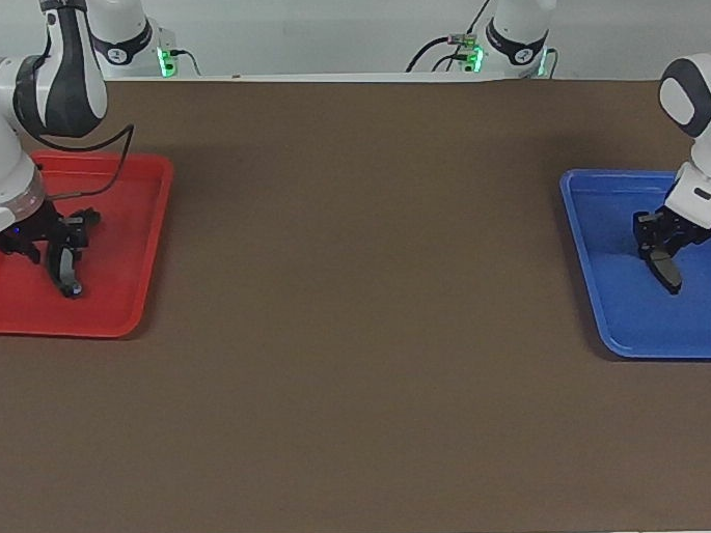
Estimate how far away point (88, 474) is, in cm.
82.0
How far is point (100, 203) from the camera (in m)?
1.063
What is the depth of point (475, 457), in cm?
84.0
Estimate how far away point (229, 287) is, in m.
0.981
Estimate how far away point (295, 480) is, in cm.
82.0
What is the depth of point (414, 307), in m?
0.966
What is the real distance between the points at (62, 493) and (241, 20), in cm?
140.6
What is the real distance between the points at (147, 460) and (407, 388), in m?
0.360
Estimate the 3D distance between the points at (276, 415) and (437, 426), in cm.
21.8
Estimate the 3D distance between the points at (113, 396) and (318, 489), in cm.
30.6
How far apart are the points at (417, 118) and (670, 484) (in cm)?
70.0
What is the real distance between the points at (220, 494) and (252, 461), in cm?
5.5
